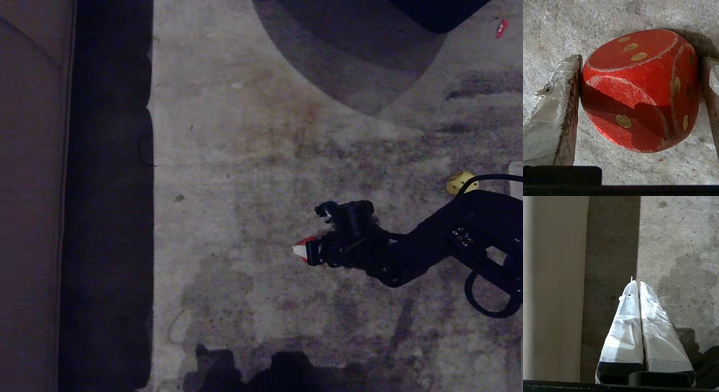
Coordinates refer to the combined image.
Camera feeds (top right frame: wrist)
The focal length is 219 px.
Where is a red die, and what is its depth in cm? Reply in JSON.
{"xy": [640, 91], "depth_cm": 8.6}
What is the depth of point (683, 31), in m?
0.116
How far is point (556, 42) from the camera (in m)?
0.174
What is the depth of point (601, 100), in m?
0.099
